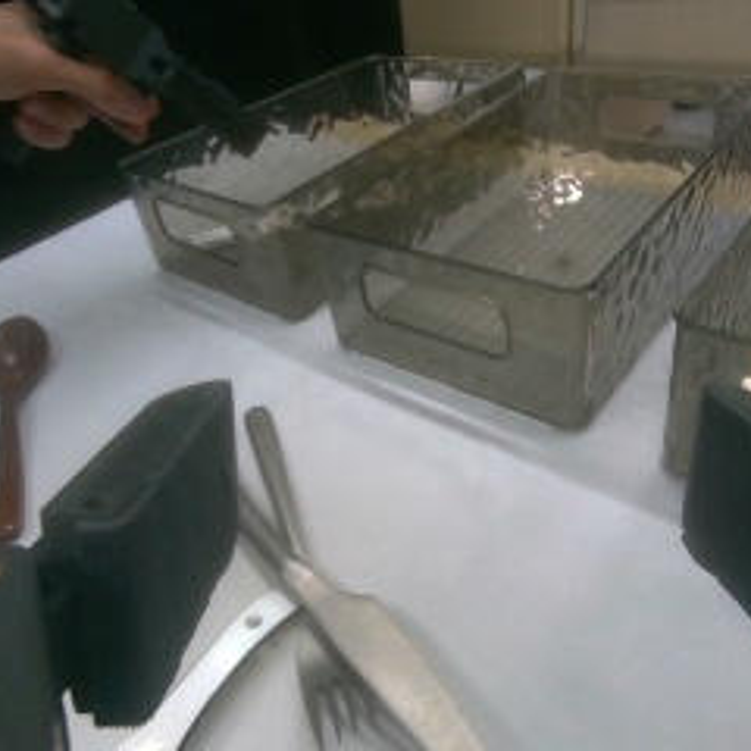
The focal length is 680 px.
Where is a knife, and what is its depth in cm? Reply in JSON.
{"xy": [370, 643], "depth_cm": 22.5}
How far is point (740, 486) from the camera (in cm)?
8.6
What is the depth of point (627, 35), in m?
0.908
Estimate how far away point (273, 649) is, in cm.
24.4
